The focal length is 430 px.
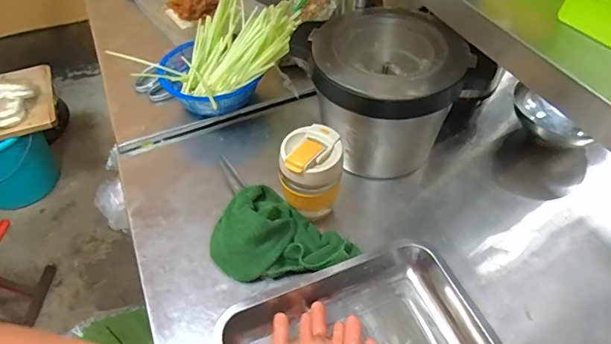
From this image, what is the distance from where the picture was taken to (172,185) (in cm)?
69.3

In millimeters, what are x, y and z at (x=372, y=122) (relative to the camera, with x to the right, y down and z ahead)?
(96, -70, 605)

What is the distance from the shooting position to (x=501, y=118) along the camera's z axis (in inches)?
30.60

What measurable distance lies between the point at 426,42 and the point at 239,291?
1.393 ft

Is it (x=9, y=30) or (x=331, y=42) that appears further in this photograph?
(x=9, y=30)

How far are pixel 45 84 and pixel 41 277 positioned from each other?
66.0cm

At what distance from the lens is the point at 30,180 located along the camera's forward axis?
1.557m

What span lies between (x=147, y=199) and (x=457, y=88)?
0.478 metres

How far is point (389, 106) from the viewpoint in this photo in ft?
1.793

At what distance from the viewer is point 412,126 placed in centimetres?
61.6

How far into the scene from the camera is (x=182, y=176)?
0.705m

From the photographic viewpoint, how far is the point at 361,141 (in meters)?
0.623

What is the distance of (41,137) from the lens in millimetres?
1450

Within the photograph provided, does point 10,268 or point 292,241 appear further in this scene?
point 10,268

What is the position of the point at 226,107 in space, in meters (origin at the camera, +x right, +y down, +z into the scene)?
(-0.134, -0.110, 0.729)

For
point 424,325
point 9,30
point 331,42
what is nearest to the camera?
point 424,325

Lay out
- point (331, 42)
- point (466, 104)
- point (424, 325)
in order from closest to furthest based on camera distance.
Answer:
1. point (424, 325)
2. point (331, 42)
3. point (466, 104)

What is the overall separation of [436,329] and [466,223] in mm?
175

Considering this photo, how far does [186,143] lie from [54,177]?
3.768ft

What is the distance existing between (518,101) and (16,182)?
5.298ft

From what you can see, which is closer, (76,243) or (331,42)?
(331,42)

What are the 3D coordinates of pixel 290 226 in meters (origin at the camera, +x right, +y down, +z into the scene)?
(-0.020, 0.073, 0.566)

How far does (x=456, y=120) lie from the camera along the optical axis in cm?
73.7
